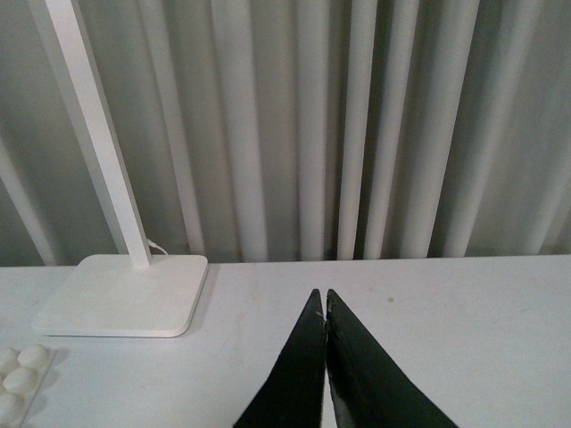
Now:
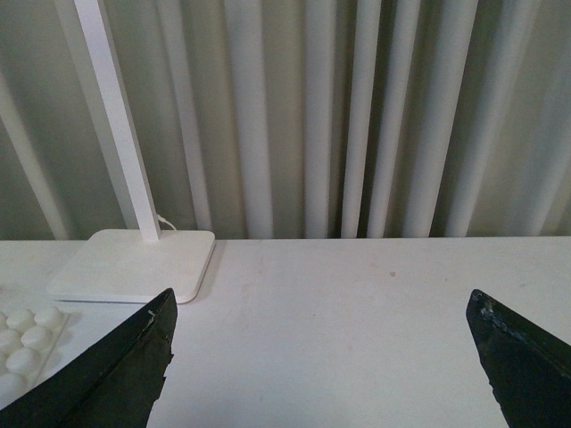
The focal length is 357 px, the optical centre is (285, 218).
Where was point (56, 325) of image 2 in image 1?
[41, 365]
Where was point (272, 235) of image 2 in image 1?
[266, 256]
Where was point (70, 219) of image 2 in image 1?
[58, 241]
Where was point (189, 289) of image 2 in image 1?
[181, 321]
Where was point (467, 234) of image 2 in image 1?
[466, 253]
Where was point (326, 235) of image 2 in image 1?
[322, 256]
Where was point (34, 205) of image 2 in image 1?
[19, 228]
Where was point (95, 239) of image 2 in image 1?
[83, 266]
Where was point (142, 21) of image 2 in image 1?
[126, 41]
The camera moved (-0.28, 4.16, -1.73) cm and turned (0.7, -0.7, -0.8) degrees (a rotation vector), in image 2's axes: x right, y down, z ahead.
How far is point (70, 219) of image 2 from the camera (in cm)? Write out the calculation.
Match in image 1: (58, 241)
Lens distortion: small
Corrected for the turn = (58, 241) rotated by (-0.7, 0.7, 0.8) degrees = (64, 242)
Shift in y = 242 - 219 = 23 px
Pixels from centre = 242 - 218 = 24 px
Depth = (focal length × move down - pixels from centre × move ahead) / shift = (357 × 4.16 - 24 × (-1.73)) / 23 = (1485.12 - (-41.52)) / 23 = 1526.64 / 23 = 66.4 cm
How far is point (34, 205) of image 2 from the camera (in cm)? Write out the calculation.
Match in image 1: (19, 228)
Lens distortion: small
Corrected for the turn = (19, 228) rotated by (-0.7, 0.7, 0.8) degrees = (25, 229)
Shift in y = 229 - 205 = 24 px
Pixels from centre = 229 - 218 = 11 px
Depth = (focal length × move down - pixels from centre × move ahead) / shift = (357 × 4.16 - 11 × (-1.73)) / 24 = (1485.12 - (-19.03)) / 24 = 1504.15 / 24 = 62.7 cm
